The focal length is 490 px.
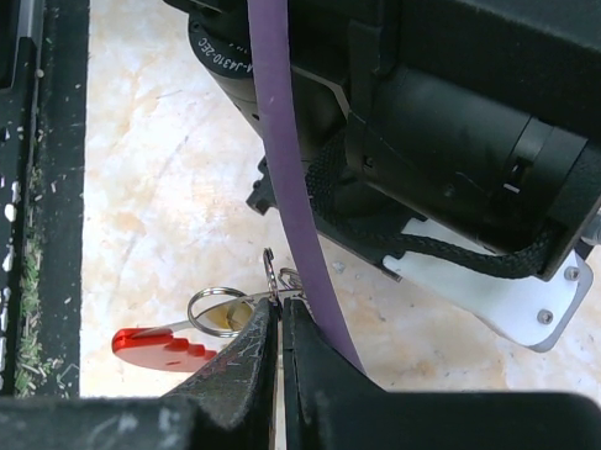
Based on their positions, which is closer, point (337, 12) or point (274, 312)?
point (337, 12)

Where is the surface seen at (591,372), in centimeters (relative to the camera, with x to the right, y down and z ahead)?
(19.1, 9.7, 31.2)

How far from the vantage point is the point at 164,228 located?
1.049 ft

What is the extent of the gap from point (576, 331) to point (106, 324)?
1.006ft

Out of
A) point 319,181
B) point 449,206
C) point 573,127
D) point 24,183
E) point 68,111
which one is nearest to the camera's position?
point 573,127

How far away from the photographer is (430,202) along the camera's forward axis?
0.405ft

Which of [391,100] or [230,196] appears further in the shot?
[230,196]

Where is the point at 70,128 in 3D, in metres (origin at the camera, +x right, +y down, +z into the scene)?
(-0.165, -0.069, 0.347)

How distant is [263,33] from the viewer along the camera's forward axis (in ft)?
0.30

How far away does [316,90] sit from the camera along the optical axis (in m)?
0.14

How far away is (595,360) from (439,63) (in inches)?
11.62

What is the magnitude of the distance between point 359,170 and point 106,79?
293 mm

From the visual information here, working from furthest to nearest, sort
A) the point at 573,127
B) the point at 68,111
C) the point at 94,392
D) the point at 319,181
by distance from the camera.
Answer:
the point at 68,111
the point at 94,392
the point at 319,181
the point at 573,127

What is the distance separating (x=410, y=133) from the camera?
0.377ft

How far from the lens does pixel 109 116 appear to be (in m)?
0.35

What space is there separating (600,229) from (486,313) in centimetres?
5.1

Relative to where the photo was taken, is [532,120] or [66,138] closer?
[532,120]

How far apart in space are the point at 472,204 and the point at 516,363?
0.24 meters

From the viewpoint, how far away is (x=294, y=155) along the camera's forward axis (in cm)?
10.4

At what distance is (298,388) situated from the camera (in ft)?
0.26

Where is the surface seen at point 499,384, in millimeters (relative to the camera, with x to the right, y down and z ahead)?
(126, 101, 303)

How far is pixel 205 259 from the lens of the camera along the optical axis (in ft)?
1.03
